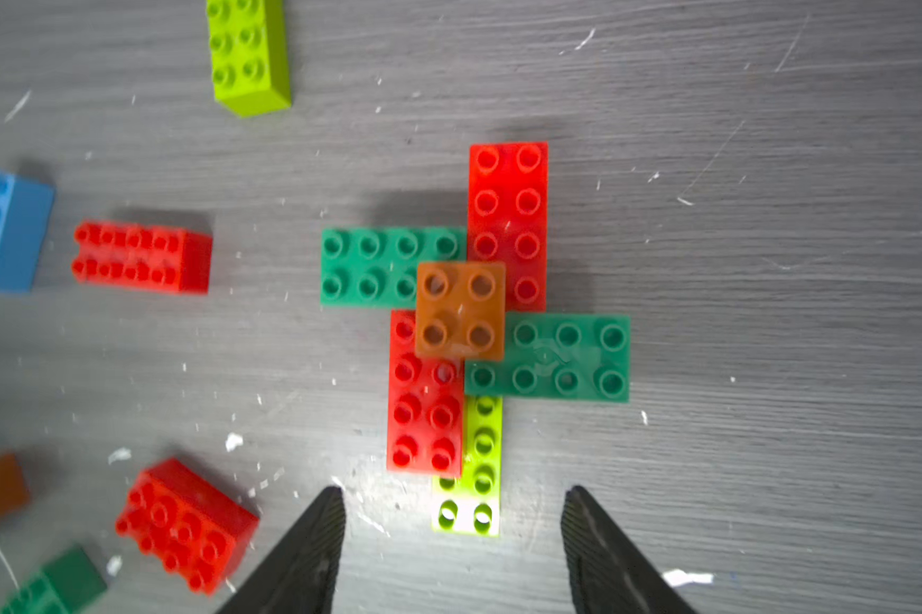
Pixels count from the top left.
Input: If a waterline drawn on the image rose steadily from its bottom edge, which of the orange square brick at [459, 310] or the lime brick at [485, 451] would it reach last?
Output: the orange square brick
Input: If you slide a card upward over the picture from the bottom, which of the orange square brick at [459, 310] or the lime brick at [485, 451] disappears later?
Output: the orange square brick
